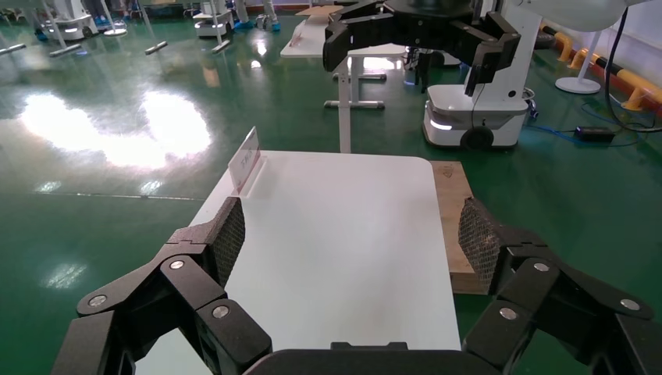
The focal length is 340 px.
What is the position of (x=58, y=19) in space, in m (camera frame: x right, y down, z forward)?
(-3.876, -2.433, 4.772)

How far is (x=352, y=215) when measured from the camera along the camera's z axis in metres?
0.80

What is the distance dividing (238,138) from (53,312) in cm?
162.8

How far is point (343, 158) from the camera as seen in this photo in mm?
977

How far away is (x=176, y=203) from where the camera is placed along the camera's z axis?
211.9 centimetres

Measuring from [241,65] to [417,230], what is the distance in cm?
381.5

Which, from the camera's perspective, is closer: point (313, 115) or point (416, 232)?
point (416, 232)

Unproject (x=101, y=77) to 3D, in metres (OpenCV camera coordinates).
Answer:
(-2.500, -1.234, 3.645)

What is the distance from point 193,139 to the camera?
2698 millimetres

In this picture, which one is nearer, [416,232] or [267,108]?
[416,232]

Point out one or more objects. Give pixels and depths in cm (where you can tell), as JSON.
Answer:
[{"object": "brown board", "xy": [453, 219]}, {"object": "small card stand", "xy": [245, 160], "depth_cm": 89.4}]

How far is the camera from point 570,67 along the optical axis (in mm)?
3757

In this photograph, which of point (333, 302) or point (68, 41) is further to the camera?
point (68, 41)

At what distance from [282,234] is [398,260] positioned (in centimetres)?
25.2

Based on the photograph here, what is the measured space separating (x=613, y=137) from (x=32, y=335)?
3613 mm

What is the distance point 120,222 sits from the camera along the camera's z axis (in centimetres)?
197.7

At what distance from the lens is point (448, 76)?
3779mm

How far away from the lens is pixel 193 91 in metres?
3.41
